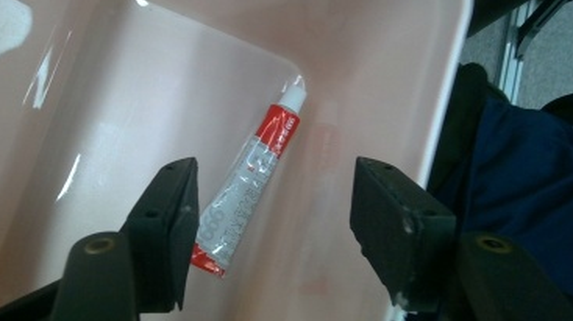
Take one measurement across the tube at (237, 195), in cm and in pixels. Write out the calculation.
Real size ≈ 13.0 cm
Opposite edges: (201, 269), (291, 85)
Size in the image = sqrt((291 - 201)^2 + (269 - 85)^2) = 205 px
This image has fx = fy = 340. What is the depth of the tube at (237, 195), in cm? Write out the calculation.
Distance from the camera = focal length * real size / size in the image = 340 * 13.0 / 205 = 21.6 cm
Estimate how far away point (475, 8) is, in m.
0.403
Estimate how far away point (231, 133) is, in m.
0.221
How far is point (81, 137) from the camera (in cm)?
19.8
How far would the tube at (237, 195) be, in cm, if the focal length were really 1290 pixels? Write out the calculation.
Distance from the camera = focal length * real size / size in the image = 1290 * 13.0 / 205 = 81.8 cm
